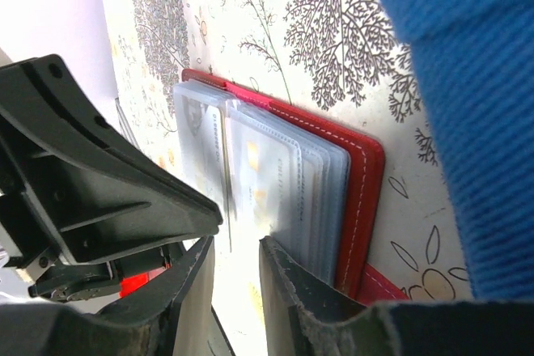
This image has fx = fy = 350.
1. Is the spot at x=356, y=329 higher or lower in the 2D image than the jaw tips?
The spot at x=356, y=329 is lower in the 2D image.
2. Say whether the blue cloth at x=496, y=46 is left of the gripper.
no
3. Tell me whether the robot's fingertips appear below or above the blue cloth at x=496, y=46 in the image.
In the image, the robot's fingertips are below the blue cloth at x=496, y=46.
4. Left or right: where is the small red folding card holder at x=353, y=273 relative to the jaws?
Looks like right.
